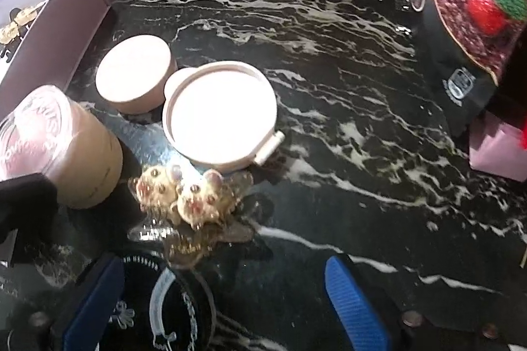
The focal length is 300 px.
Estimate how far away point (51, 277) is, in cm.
16.3
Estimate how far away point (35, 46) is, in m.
0.158
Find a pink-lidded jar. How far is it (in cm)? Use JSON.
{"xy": [50, 136], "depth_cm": 11.8}
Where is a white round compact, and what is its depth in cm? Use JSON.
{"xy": [220, 114], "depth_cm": 15.2}
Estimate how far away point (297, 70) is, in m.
0.173
